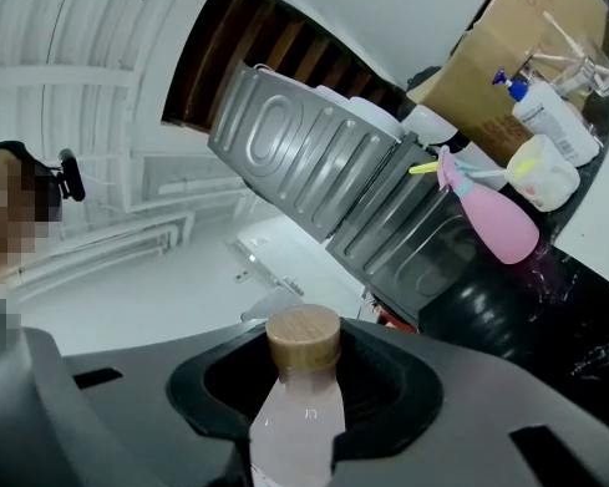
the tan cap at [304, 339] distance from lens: 8.2cm
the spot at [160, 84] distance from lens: 84.9cm
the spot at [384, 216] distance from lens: 60.3cm
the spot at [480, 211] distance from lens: 22.1cm
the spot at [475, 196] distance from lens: 22.0cm
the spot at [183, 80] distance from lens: 102.9cm
